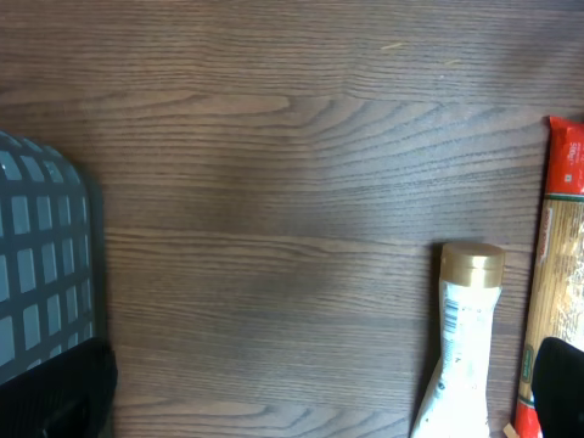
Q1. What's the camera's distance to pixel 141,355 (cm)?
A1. roughly 39.0 centimetres

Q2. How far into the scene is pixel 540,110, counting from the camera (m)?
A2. roughly 0.332 metres

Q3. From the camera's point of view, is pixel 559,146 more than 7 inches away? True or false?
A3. true

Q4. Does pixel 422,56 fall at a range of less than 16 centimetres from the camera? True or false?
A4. false

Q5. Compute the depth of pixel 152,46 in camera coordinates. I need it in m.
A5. roughly 0.366 metres

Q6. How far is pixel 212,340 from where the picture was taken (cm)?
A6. roughly 38.1 centimetres

